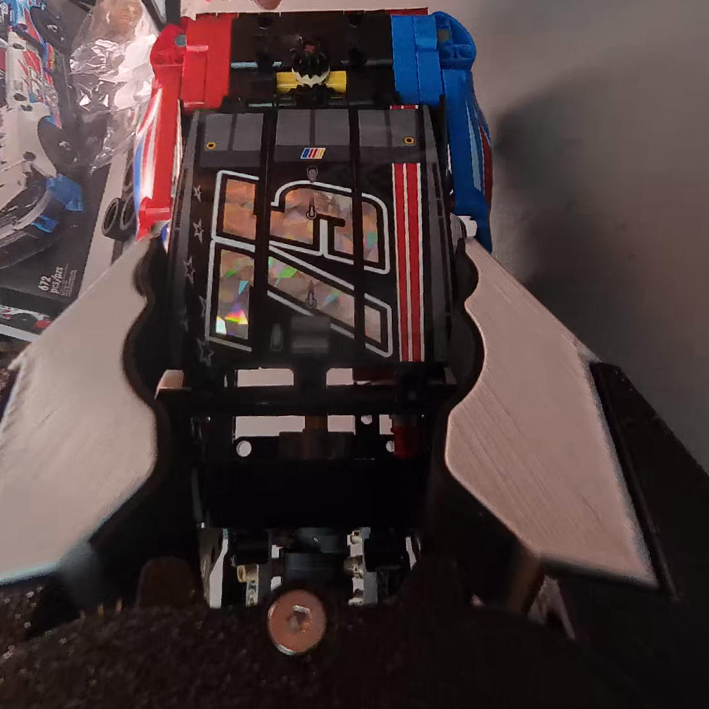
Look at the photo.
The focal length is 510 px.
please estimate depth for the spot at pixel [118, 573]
About 6.7 centimeters from the camera.
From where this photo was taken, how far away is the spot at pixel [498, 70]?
Its depth is about 21.6 centimeters.
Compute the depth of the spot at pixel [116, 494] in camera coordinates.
6.9 centimeters.
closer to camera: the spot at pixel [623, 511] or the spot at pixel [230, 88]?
It's the spot at pixel [623, 511].
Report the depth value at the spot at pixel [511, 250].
The camera is 19.8 centimeters from the spot at pixel [511, 250].
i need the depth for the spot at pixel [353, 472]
12.8 centimeters, roughly.
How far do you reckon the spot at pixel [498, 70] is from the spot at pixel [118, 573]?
23.2 centimeters
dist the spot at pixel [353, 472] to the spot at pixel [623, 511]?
Approximately 6.6 centimeters.
